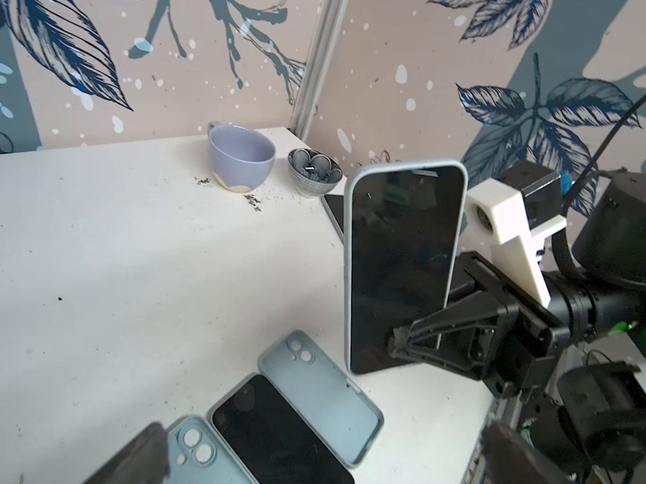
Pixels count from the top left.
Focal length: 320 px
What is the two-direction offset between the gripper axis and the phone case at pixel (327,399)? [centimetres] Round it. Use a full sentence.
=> The sideways and vertical offset from the gripper's axis to the phone case at pixel (327,399) is 1cm to the right and 22cm down.
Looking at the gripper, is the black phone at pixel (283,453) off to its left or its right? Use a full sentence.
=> Measured against the claw, the black phone at pixel (283,453) lies left.
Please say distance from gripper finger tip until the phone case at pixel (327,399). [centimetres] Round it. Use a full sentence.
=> The distance separating the phone case at pixel (327,399) from the fingertips is 30cm.
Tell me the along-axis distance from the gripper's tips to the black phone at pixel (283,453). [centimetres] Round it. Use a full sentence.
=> Counting only the direction the gripper points, the black phone at pixel (283,453) is ahead of the jaw tips by 14cm.
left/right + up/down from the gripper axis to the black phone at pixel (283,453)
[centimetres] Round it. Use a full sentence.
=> The sideways and vertical offset from the gripper's axis to the black phone at pixel (283,453) is 4cm to the left and 22cm down.
